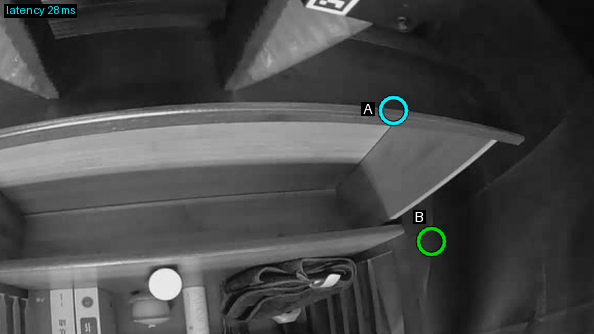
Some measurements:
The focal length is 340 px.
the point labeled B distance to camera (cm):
104
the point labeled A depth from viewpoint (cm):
18
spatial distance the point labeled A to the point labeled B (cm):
98
